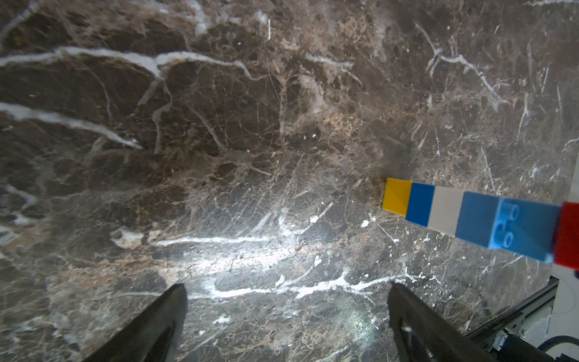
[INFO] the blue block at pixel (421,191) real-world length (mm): 31
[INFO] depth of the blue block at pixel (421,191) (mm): 169
